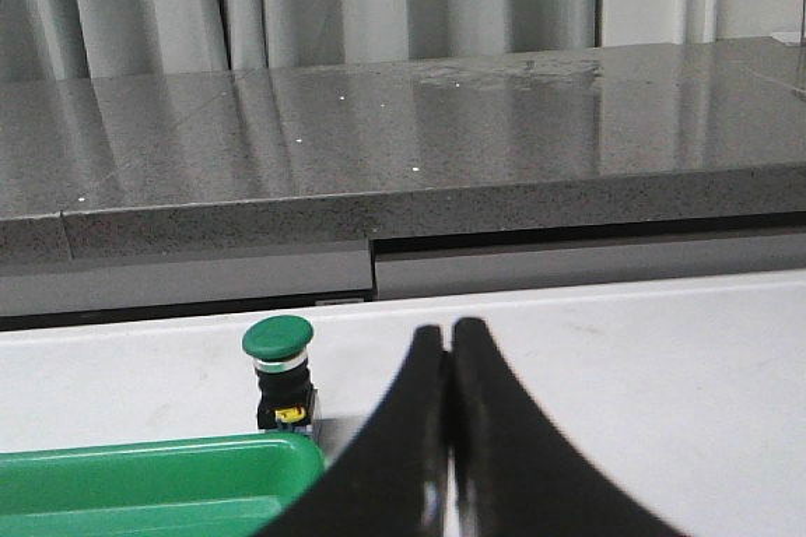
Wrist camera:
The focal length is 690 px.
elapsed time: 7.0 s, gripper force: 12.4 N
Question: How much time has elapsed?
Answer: The elapsed time is 7.0 s.

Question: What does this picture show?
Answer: A dark gripper reaches over a white surface near a green tray and a green-topped button-like object, with a speckled grey stone counter behind.

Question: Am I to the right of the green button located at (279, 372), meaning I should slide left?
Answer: Yes

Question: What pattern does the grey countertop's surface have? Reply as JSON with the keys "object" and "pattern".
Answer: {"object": "grey countertop", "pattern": "speckled"}

